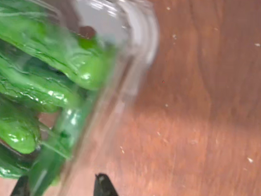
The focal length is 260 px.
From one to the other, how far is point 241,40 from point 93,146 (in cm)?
10.1

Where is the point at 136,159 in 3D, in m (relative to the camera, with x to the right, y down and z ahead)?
(0.001, 0.032, 0.164)

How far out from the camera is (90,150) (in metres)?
0.163

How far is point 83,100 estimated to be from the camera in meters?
0.138

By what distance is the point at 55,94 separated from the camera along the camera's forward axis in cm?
13.2

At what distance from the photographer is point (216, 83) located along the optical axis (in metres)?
0.160

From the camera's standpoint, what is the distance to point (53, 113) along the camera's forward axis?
0.144 metres

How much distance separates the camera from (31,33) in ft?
0.410

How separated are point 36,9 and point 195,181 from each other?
126mm

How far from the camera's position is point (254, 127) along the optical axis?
0.163 meters

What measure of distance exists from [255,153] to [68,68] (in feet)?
0.356

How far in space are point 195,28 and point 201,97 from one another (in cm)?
3.7

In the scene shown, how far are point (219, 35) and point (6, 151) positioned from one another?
13.4cm

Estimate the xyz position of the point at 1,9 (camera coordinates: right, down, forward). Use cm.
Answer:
(-7.0, -4.4, 12.4)

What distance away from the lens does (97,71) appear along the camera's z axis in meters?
0.132

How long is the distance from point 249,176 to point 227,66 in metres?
0.055

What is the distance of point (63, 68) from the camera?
0.131m

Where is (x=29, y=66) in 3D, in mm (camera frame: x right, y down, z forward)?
(-54, -15, 131)
